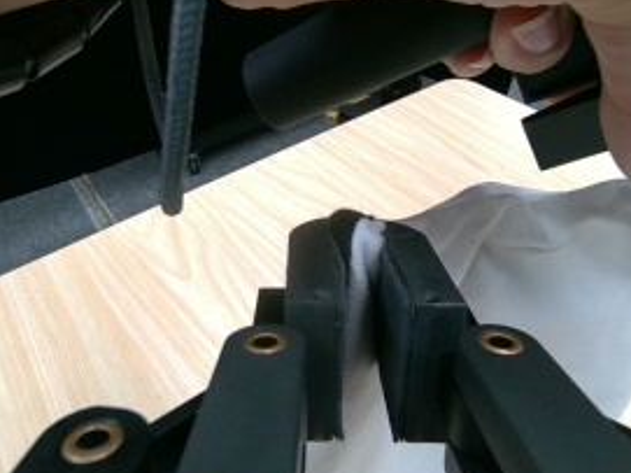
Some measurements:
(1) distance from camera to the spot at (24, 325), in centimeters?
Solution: 30.8cm
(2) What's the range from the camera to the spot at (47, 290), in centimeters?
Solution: 32.7cm
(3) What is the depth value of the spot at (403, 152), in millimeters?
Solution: 433mm
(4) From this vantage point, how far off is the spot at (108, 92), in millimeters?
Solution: 1112mm
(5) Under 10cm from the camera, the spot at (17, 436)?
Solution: No
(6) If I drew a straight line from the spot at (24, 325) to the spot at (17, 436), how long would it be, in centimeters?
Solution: 7.5cm
